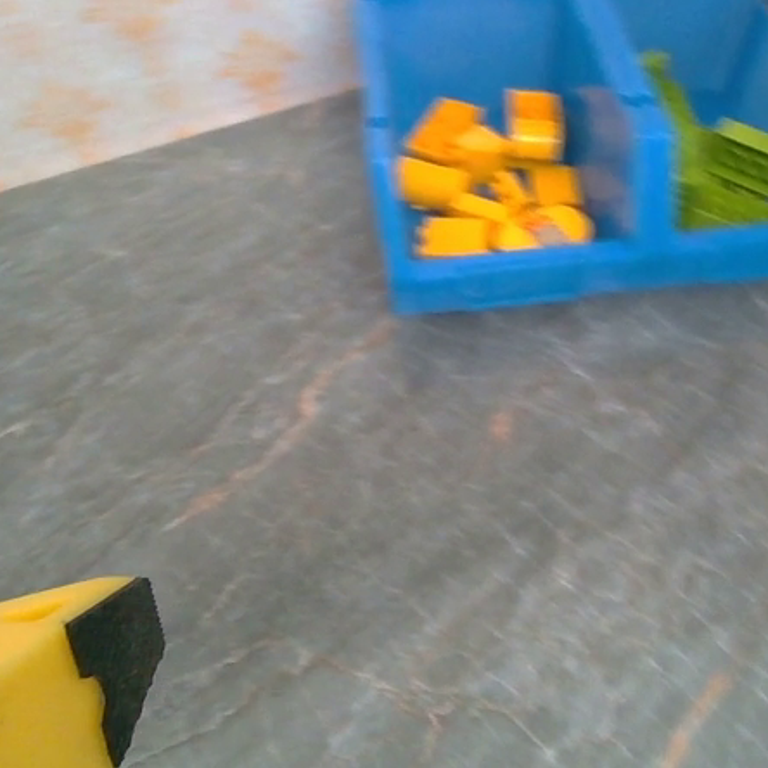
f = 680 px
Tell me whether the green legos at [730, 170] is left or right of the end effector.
Pretty sure it's right.

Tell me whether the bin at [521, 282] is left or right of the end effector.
Pretty sure it's right.

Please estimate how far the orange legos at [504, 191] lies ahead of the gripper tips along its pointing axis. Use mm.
Around 395 mm to go.

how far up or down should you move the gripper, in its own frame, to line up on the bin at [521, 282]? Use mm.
Shift 60 mm down.

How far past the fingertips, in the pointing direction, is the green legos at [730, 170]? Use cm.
Something like 41.2 cm.

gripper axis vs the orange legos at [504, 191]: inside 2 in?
Yes.

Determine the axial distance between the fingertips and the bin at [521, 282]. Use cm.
Around 31.0 cm to go.

